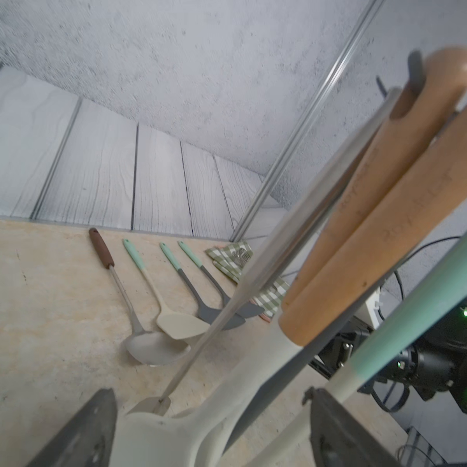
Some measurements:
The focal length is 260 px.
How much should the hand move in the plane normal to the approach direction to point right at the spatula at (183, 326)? Left: 3.7 cm; down: 24.6 cm.
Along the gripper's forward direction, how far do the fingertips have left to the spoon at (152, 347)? About 25.5 cm.
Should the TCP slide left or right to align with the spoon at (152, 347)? Left.
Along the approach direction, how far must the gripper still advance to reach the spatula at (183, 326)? About 29.9 cm.
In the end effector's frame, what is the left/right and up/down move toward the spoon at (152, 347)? Left: 8.6 cm; down: 24.8 cm.
